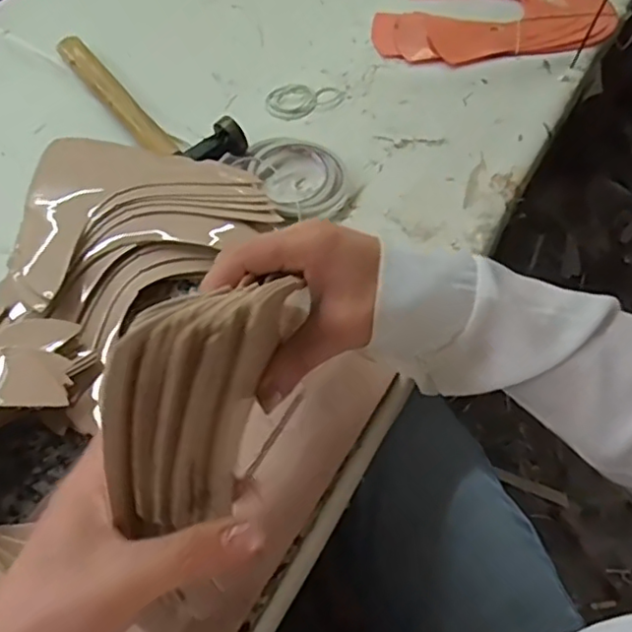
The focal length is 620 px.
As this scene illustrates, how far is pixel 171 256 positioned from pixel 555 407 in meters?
0.293

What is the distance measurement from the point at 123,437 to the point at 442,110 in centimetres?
50.4

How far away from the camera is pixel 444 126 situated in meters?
0.621

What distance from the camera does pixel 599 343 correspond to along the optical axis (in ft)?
1.120

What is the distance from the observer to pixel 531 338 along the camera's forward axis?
33.9 cm

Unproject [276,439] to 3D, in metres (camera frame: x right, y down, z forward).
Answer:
(-0.027, 0.083, 0.416)

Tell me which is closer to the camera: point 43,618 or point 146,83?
point 43,618

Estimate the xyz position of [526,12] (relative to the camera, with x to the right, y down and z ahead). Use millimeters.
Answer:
(247, -357, 730)

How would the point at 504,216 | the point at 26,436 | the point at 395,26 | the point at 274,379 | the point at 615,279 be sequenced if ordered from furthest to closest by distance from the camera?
the point at 615,279 → the point at 395,26 → the point at 504,216 → the point at 26,436 → the point at 274,379

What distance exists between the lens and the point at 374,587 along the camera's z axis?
1.759 feet

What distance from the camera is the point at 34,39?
2.180 feet

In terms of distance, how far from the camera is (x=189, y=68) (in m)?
0.659

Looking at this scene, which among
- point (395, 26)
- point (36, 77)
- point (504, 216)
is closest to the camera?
point (504, 216)

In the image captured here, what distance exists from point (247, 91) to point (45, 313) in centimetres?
33.8

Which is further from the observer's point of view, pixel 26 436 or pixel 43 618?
pixel 26 436

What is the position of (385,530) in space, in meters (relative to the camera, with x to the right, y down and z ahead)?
(0.060, 0.184, 0.533)

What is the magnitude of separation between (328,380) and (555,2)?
58.5cm

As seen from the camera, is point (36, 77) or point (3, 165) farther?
point (36, 77)

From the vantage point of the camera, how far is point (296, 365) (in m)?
0.328

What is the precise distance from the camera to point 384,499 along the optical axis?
0.535 meters

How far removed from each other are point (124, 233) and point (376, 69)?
350 mm

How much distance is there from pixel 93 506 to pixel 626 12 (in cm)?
80.4

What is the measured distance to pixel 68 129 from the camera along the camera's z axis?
0.598 m
